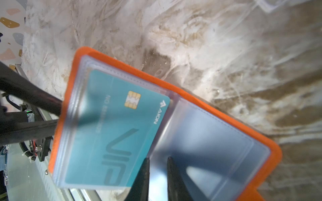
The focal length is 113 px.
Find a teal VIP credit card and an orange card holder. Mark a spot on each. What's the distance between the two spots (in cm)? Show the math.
Teal VIP credit card: pixel (113, 130), depth ≈ 7.9 cm
Orange card holder: pixel (275, 160), depth ≈ 6.6 cm
Difference in the image plane ≈ 10.2 cm
Depth difference = 7.9 - 6.6 = 1.3 cm
Distance = √(difference in the image plane² + depth difference²) = √(10.2² + 1.3²) = 10.3 cm
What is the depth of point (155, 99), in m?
0.079
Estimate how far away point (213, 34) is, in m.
0.083
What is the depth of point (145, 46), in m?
0.116
